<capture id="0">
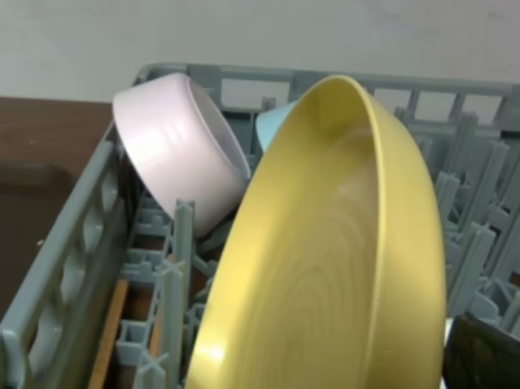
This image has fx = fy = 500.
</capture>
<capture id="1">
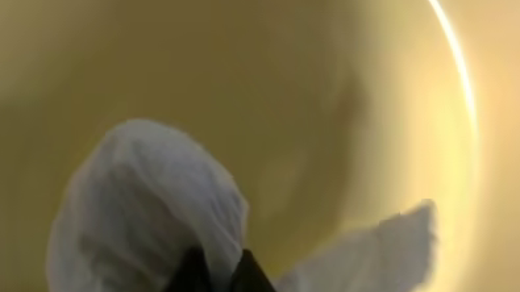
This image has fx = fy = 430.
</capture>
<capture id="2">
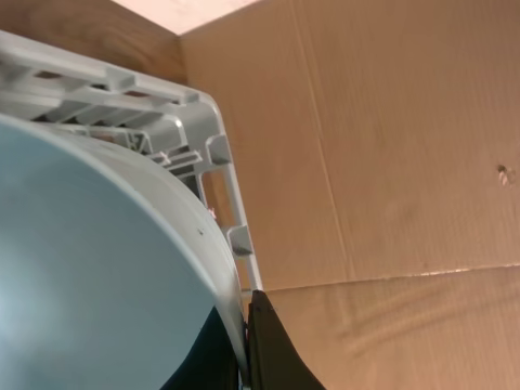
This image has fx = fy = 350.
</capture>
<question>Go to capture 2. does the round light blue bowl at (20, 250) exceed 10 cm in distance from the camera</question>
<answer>yes</answer>
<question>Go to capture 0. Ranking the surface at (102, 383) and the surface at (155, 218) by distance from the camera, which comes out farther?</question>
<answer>surface at (155, 218)</answer>
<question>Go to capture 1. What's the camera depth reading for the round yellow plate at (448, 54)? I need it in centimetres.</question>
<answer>11.9</answer>
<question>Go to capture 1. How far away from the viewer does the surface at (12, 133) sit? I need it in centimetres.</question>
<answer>8.7</answer>
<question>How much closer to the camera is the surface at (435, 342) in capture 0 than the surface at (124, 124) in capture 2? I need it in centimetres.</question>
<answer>22.1</answer>
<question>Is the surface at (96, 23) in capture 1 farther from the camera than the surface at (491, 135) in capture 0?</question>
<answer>no</answer>
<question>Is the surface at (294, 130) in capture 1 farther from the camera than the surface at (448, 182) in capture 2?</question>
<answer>no</answer>
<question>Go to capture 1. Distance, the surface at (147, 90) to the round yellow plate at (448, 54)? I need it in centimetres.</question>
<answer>8.0</answer>
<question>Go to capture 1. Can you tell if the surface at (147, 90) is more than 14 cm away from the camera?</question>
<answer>no</answer>
